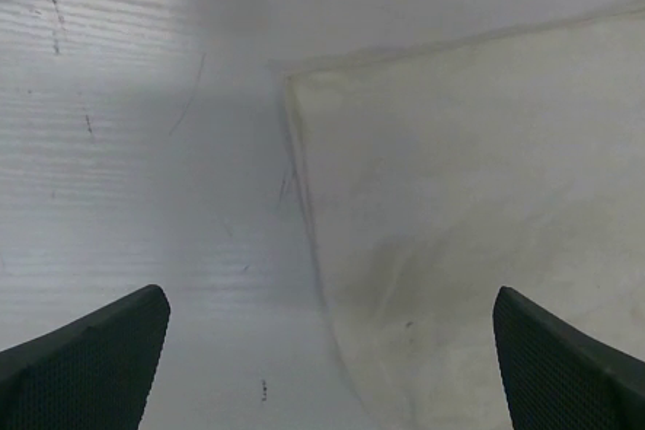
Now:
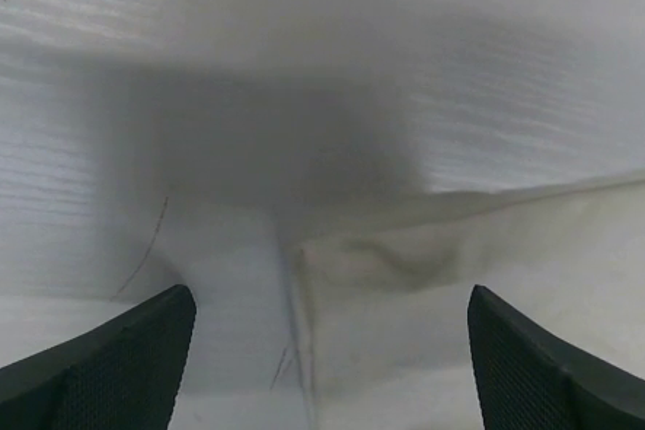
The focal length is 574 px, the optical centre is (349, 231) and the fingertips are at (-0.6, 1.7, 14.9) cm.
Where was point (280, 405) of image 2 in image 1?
[286, 222]
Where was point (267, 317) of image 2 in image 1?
[272, 146]
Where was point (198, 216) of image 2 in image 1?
[223, 70]
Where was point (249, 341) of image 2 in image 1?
[261, 166]
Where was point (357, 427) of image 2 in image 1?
[344, 240]
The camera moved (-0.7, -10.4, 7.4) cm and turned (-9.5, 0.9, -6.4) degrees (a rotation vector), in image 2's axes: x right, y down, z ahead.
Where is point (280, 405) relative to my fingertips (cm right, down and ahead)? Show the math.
In image 1: (286, 222)
Lens distortion: small
Corrected for the turn = (286, 222) rotated by (9.5, -0.9, 6.4) degrees = (282, 118)
Disparity in y = 118 − 405 = -287 px
Pixels from centre = 118 − 231 = -113 px
Depth = (focal length × move down − pixels from centre × move ahead) / disparity = (574 × (-10.4) − (-113) × 7.4) / (-287) = (-5969.6 − (-836.2)) / (-287) = -5133.4 / (-287) = 17.9 cm
Right of the camera = (x − centre x) × depth / focal length = (280 − 349) × 17.9 / 574 = -2.2 cm
Down from the camera = (y − centre y) × depth / focal length = (405 − 231) × 17.9 / 574 = 5.4 cm
Offset = (right, down, depth) − fingertips = (-2.2, 5.4, 17.9) − (-0.6, 1.7, 14.9) = (-1.6, 3.7, 3.0) cm
Between the fingers? no
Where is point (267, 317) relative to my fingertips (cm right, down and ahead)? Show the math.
In image 1: (272, 146)
Lens distortion: small
Corrected for the turn = (272, 146) rotated by (9.5, -0.9, 6.4) degrees = (275, 36)
Disparity in y = 36 − 317 = -281 px
Pixels from centre = 36 − 231 = -195 px
Depth = (focal length × move down − pixels from centre × move ahead) / disparity = (574 × (-10.4) − (-195) × 7.4) / (-281) = (-5969.6 − (-1443)) / (-281) = -4526.6 / (-281) = 16.1 cm
Right of the camera = (x − centre x) × depth / focal length = (267 − 349) × 16.1 / 574 = -2.3 cm
Down from the camera = (y − centre y) × depth / focal length = (317 − 231) × 16.1 / 574 = 2.4 cm
Offset = (right, down, depth) − fingertips = (-2.3, 2.4, 16.1) − (-0.6, 1.7, 14.9) = (-1.7, 0.7, 1.2) cm
Between the fingers? maybe
